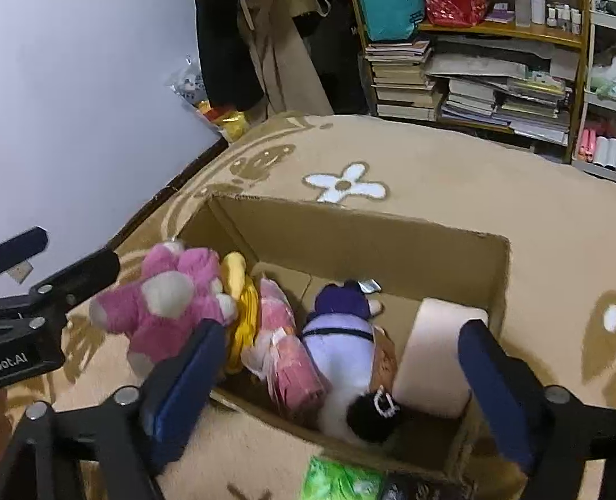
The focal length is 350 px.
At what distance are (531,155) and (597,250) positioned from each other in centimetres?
17.7

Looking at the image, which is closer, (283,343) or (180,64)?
(283,343)

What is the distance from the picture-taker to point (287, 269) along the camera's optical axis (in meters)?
0.357

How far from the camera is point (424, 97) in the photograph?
3.225 feet

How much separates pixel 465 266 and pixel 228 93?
1.050 meters

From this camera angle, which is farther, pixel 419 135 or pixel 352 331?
pixel 419 135

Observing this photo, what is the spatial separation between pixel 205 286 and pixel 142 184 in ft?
3.755

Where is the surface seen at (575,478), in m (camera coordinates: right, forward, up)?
(0.047, 0.040, -0.044)

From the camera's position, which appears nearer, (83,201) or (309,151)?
(309,151)

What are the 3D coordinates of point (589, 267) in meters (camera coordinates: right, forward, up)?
(0.273, 0.261, -0.022)

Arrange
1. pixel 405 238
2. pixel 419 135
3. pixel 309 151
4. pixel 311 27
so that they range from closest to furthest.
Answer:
pixel 405 238 < pixel 419 135 < pixel 309 151 < pixel 311 27

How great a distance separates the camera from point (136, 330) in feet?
0.639

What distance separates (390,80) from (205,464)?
3.566 feet

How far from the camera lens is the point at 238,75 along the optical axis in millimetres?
1015

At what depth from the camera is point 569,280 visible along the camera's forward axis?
26.2cm

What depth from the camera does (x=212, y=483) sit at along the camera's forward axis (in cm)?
24.8

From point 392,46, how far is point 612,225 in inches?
33.67

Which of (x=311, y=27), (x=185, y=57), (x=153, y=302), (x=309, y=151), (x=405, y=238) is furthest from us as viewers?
(x=185, y=57)

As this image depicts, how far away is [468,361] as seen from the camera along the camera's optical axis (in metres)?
0.095

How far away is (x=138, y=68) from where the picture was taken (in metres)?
0.997

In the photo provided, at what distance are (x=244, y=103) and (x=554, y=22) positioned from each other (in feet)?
3.311

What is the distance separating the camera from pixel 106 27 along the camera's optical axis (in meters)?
0.847

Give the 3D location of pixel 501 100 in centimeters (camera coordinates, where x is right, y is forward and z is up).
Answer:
(58.8, 88.6, 45.7)
